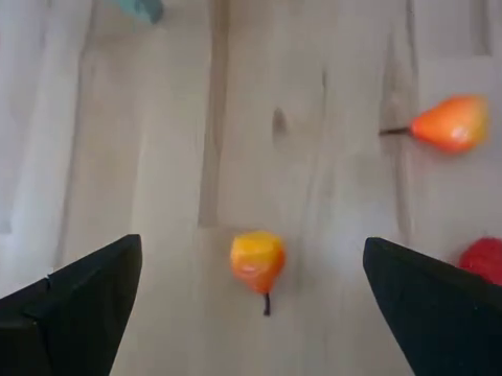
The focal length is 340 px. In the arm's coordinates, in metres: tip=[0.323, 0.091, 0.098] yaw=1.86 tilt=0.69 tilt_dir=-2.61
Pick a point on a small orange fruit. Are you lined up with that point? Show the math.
Small orange fruit: pixel (256, 259)
Going straight down, the gripper lands at: (269, 269)
Error right in the image ≈ -0.006 m
Error up in the image ≈ 0.005 m
Image right, in the arm's axes = (cos(yaw), sin(yaw)) = (cos(1.86), sin(1.86)) = (-0.285, 0.958)
Image up, in the arm's axes = (-sin(yaw), cos(yaw)) = (-0.958, -0.285)
Move = error right * image right + error up * image up = -0.006 * (-0.285, 0.958) + 0.005 * (-0.958, -0.285) = (-0.003, -0.007) m
New position = tip + move = (0.323, 0.091) + (-0.003, -0.007) = (0.320, 0.084) m
Distance to move = sqrt((-0.003)^2 + (-0.007)^2) = 0.008 m
Lined up (within 0.02 m)? 0.008 < 0.02, so yes
